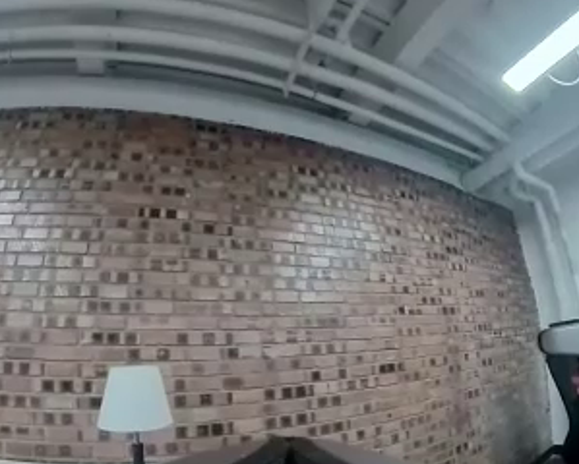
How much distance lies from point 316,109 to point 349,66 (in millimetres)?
352

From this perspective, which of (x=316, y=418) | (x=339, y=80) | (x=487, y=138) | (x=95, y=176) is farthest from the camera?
(x=487, y=138)

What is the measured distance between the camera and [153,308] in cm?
106.0

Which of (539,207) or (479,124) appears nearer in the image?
(479,124)

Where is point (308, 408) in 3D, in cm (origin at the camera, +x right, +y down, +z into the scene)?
(8.7, 75.9, 110.2)

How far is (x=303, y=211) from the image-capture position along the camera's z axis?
1545 millimetres

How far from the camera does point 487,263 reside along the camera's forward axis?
2.09m

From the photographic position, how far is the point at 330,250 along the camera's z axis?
150.5cm

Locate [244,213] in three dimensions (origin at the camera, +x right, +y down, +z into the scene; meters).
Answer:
(-0.212, -0.091, 1.407)

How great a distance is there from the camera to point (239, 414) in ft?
3.25

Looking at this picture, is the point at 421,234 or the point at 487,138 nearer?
the point at 421,234

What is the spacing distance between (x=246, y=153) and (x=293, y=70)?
19.80 inches

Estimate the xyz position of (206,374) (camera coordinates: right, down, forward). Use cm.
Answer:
(-33.0, 54.7, 101.9)

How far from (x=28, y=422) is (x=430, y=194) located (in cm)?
264.2

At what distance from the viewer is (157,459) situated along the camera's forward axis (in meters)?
0.81

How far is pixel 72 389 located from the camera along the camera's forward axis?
0.81m

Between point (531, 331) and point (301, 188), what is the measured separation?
2386mm

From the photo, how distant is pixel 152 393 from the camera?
0.68 metres

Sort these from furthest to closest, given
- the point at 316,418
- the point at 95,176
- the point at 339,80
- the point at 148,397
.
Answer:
the point at 339,80
the point at 95,176
the point at 316,418
the point at 148,397

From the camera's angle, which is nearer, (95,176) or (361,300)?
(95,176)

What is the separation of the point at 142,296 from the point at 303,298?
0.70m

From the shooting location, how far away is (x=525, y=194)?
7.312ft

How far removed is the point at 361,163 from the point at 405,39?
0.80 m
